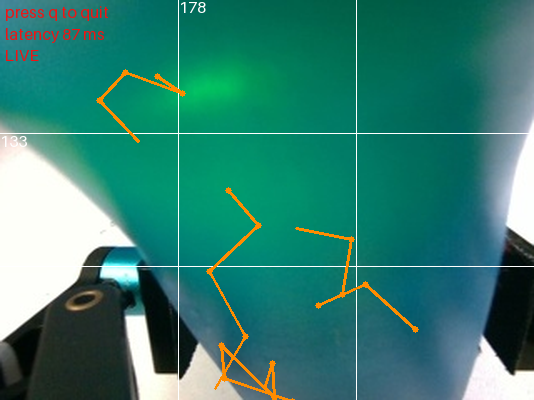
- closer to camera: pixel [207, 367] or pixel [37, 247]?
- pixel [207, 367]
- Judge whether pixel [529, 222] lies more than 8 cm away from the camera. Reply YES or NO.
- YES
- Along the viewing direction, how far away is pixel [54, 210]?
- approx. 26.9 cm
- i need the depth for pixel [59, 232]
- approx. 25.1 cm
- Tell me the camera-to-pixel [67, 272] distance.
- approx. 22.3 cm
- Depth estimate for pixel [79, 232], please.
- approx. 24.6 cm
